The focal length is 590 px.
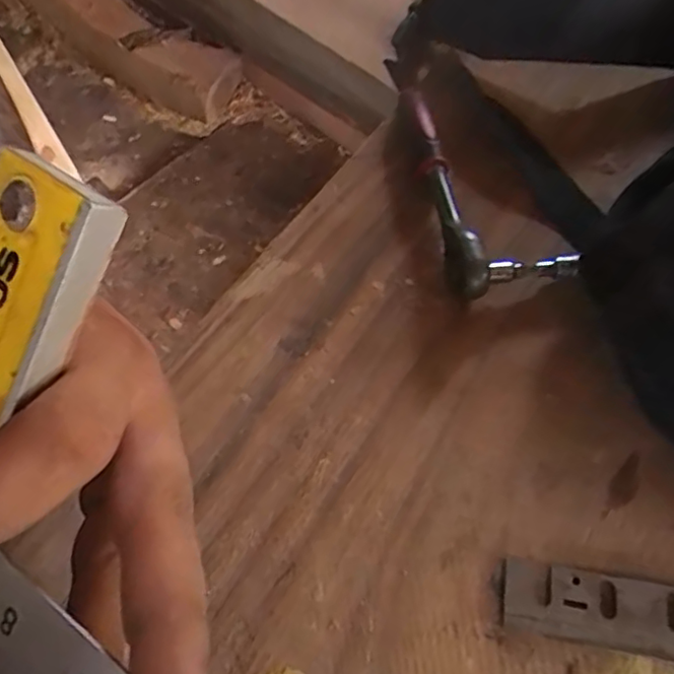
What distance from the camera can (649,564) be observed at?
9.97 inches

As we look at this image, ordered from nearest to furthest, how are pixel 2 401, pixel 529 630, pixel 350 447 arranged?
pixel 2 401, pixel 529 630, pixel 350 447

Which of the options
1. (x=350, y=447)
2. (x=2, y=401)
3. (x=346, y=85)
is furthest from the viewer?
(x=346, y=85)

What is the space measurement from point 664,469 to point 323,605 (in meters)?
0.165

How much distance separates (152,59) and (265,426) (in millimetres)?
1226

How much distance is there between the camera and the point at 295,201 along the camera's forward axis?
124.6cm

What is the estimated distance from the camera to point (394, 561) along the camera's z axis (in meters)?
0.257

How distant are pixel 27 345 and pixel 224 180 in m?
1.187

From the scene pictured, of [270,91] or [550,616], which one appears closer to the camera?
[550,616]

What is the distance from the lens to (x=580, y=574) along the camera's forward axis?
251 millimetres

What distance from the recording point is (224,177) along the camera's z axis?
1.272 meters

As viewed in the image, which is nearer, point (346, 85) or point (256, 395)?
point (256, 395)

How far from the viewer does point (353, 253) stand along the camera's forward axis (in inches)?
13.10

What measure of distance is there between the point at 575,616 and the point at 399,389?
12.3cm

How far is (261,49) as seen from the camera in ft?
4.049

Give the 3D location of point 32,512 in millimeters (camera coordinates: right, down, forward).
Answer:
(-73, 42, 142)

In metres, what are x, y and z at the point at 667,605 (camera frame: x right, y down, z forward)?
(0.137, 0.111, 0.244)

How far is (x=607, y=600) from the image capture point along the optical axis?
0.245 metres

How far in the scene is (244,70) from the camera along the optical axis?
1.307 metres

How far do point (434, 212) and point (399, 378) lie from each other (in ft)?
0.316

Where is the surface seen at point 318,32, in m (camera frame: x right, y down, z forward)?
(-0.036, -0.590, 1.146)

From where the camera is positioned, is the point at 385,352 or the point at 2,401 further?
the point at 385,352

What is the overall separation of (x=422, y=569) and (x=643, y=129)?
0.950 ft
